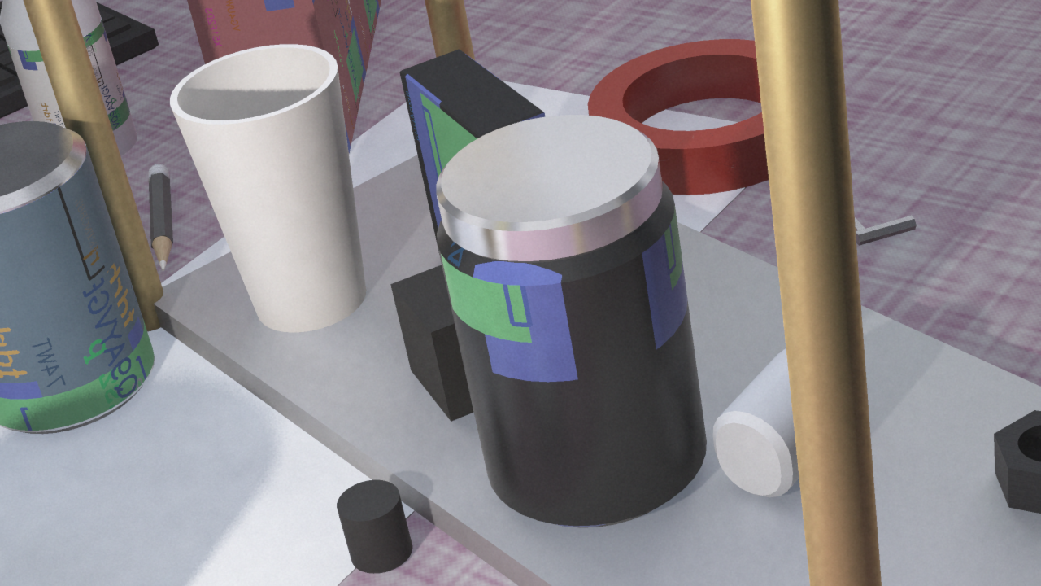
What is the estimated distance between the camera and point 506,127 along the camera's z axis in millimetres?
620

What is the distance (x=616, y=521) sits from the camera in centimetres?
62.3

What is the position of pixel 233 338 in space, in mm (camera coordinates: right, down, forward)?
(-120, 19, 771)

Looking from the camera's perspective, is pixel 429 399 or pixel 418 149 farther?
pixel 418 149

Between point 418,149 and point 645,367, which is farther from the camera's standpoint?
point 418,149

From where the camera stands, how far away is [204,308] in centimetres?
79.4

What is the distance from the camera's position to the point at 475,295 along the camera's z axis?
23.06 inches

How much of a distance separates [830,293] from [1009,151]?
44.2 centimetres

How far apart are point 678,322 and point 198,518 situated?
208 mm

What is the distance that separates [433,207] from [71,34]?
0.537ft

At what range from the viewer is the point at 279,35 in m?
0.885

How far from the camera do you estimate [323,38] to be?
890 millimetres

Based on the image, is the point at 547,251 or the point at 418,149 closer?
the point at 547,251

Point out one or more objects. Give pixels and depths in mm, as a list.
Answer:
- jar (572, 318): 578 mm
- cap (374, 526): 637 mm

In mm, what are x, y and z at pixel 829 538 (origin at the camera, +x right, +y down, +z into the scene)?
(76, 60, 449)

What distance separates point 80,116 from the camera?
753mm

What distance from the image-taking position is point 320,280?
2.468 ft

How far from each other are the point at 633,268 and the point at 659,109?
13.36 inches
